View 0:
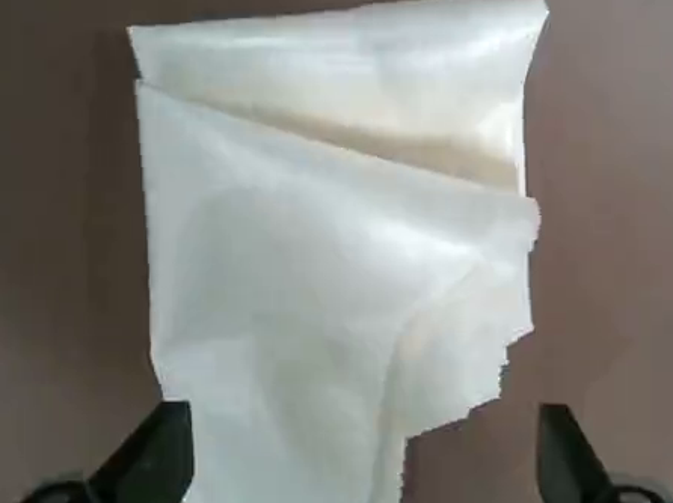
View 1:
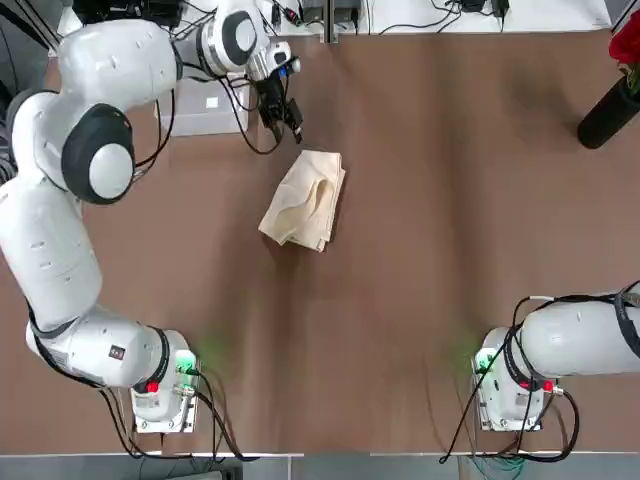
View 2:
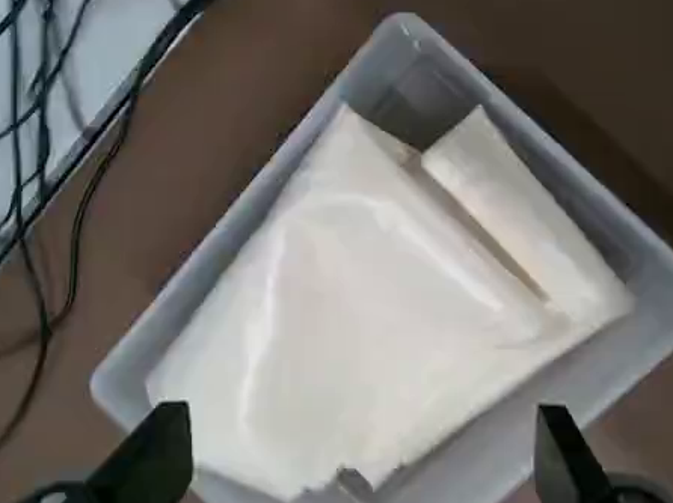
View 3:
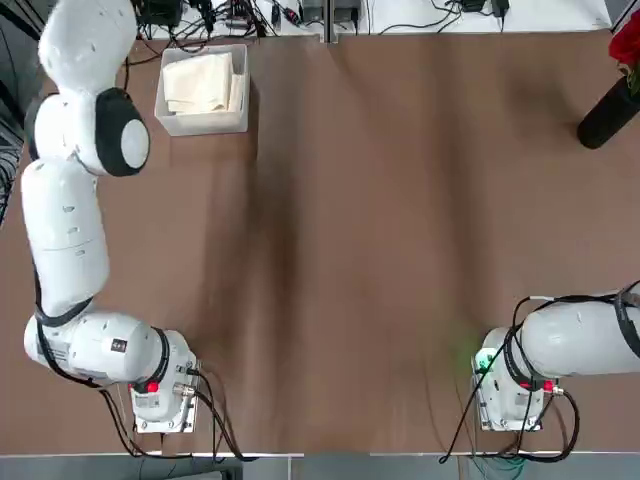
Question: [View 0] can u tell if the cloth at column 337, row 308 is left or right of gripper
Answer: left

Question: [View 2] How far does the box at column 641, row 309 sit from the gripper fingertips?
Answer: roughly 27.6 cm

